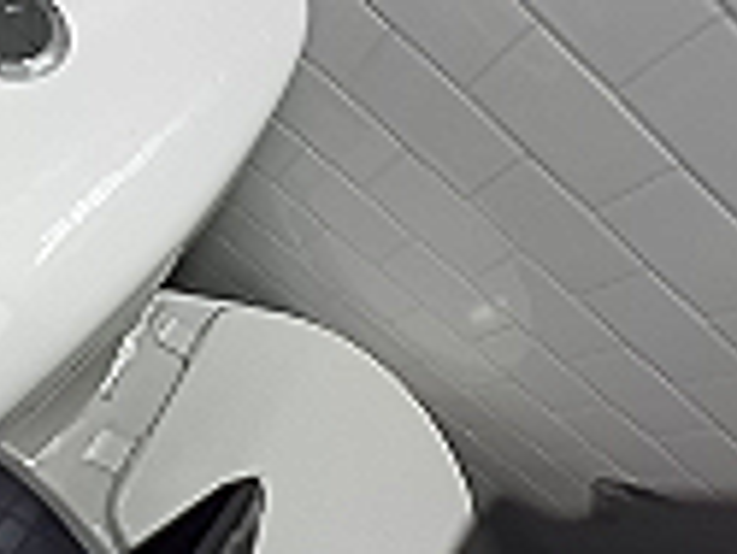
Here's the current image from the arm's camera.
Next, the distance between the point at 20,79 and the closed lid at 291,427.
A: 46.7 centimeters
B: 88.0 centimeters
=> A
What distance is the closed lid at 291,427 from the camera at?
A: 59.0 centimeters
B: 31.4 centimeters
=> A
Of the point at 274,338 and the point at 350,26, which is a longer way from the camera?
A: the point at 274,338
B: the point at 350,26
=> A
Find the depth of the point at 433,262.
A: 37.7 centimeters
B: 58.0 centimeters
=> B
